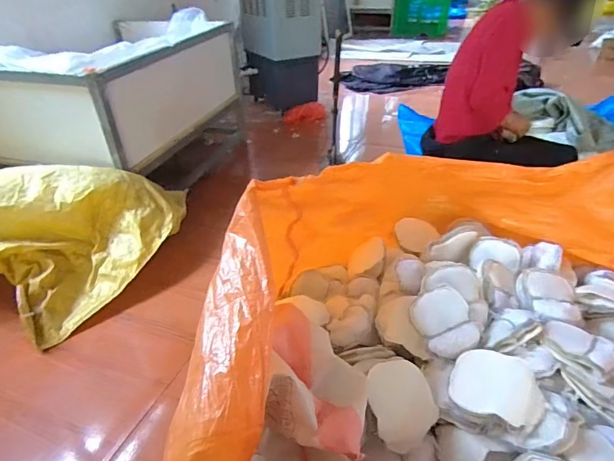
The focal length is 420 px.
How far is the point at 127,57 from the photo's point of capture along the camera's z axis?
157.0 centimetres

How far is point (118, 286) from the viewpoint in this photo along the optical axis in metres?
1.434

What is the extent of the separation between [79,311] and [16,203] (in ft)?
1.397

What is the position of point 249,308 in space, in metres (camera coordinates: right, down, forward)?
(-0.096, 0.131, 0.697)

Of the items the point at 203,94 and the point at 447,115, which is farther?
the point at 203,94

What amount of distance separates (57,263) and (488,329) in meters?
1.359

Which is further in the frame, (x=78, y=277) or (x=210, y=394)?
(x=78, y=277)

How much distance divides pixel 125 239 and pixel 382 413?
3.635 feet

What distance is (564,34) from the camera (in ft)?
4.663

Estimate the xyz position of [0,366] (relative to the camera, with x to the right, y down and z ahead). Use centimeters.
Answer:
(-91.2, 40.4, 121.0)

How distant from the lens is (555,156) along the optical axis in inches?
60.52

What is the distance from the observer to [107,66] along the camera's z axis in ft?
5.015

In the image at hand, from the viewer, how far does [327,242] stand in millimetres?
1249

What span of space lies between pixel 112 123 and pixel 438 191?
3.875 feet

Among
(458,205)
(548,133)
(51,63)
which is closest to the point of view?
(458,205)

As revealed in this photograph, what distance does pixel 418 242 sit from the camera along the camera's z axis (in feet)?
4.420

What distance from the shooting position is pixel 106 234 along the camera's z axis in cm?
154.0

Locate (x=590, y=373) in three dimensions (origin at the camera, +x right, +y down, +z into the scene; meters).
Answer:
(0.599, 0.304, 0.880)

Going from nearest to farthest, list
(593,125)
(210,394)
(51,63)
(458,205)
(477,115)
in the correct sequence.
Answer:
(210,394) < (458,205) < (477,115) < (51,63) < (593,125)

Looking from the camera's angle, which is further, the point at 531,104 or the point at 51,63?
the point at 531,104

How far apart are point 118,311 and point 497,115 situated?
1478mm

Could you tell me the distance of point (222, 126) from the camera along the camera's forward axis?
106.61 inches

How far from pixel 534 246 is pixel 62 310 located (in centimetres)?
149.3
